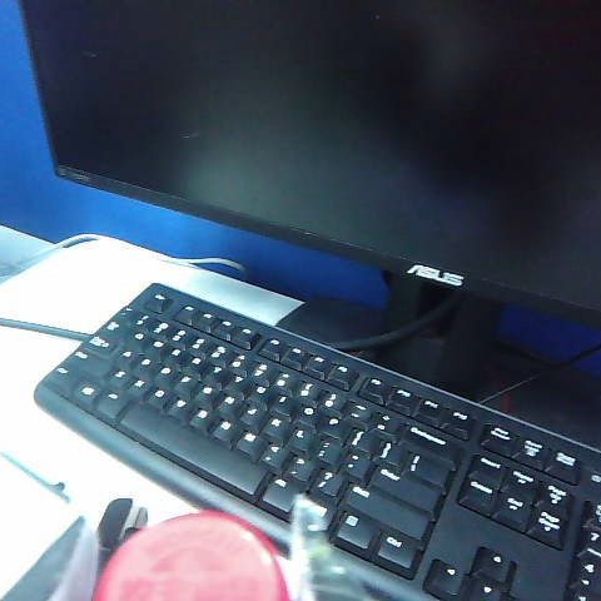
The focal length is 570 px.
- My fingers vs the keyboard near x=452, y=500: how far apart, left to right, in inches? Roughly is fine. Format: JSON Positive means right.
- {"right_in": 5}
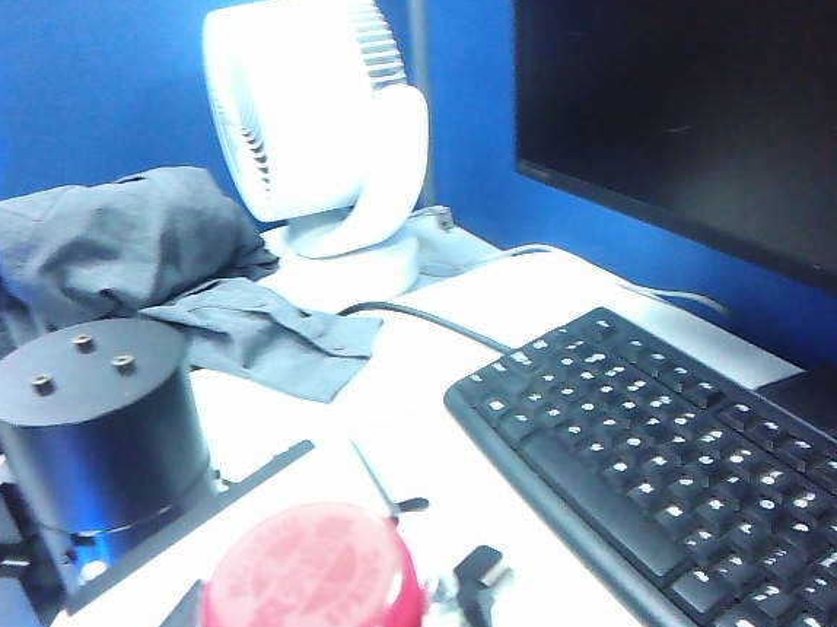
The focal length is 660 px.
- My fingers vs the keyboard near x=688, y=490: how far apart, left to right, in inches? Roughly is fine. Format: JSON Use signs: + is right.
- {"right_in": 7}
